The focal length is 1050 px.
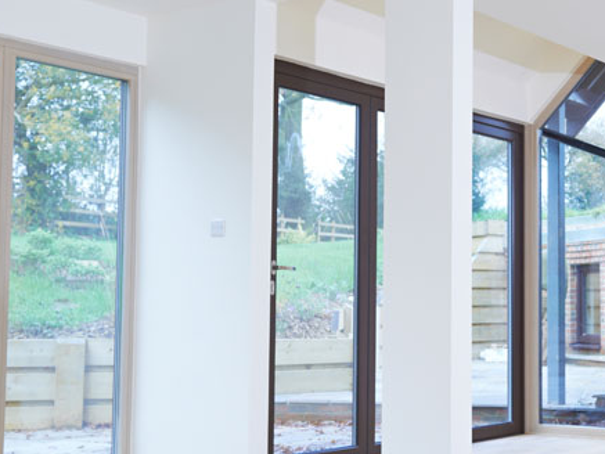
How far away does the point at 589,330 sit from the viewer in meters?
6.73

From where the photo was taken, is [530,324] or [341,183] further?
[530,324]

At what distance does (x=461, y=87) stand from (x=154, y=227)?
1.81 m

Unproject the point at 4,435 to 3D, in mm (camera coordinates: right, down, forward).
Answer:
(-1335, 940, 4809)

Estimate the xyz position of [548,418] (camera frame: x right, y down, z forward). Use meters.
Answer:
(1.65, 1.29, 6.88)

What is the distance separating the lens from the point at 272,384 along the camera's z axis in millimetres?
5183

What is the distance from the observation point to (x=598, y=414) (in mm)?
6676

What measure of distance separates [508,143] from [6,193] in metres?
3.45

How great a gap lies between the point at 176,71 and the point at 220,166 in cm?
60

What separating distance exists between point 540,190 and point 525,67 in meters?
0.83

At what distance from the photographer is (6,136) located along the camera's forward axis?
4871 millimetres

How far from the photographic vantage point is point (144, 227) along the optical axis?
5398 mm

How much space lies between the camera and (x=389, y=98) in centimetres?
451

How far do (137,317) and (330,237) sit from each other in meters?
1.07

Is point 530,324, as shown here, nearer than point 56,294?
No

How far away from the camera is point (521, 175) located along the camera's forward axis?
7006 mm

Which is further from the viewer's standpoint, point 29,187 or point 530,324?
point 530,324

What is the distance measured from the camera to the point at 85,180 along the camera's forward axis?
5241 mm

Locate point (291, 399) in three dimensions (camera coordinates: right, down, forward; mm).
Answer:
(-56, 875, 5301)

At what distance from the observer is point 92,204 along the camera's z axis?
5.27 meters

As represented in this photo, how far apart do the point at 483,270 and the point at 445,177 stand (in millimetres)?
2509
